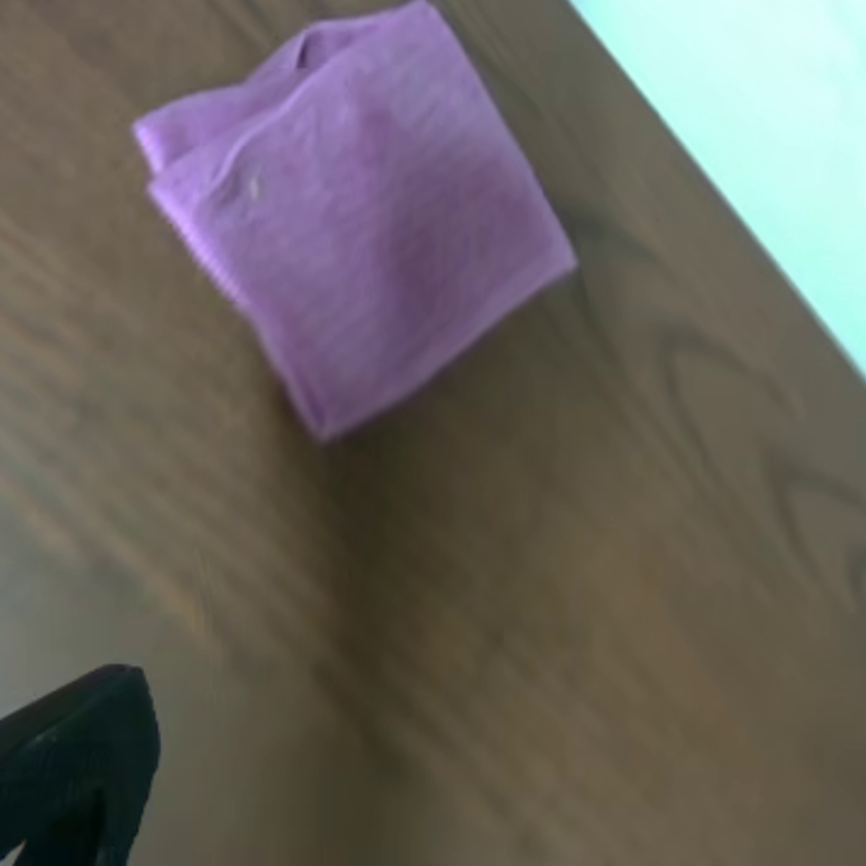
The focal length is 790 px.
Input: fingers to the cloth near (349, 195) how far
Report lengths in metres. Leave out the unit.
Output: 0.238
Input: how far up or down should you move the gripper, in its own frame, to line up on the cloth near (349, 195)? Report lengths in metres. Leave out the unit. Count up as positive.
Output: 0.021
